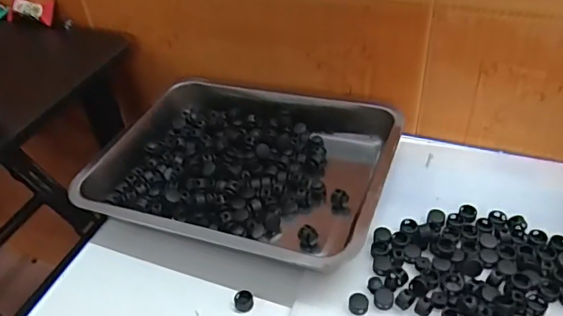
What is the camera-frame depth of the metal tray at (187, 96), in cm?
56.7
